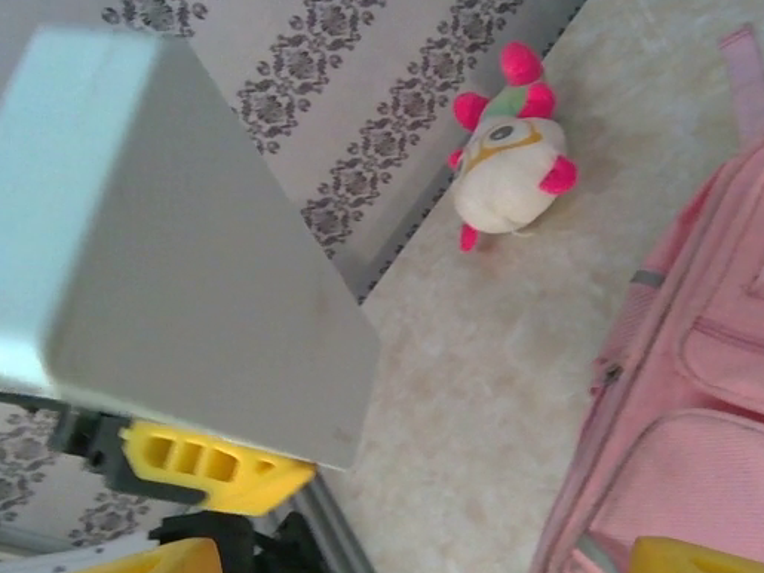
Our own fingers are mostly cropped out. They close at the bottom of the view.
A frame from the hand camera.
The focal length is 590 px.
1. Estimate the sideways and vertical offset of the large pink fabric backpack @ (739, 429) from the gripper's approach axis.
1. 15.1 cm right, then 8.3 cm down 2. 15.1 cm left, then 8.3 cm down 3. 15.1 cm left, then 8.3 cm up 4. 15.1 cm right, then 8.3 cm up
1. 15.1 cm right, then 8.3 cm down
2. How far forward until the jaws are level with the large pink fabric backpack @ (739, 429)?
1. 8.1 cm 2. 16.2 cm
2. 16.2 cm
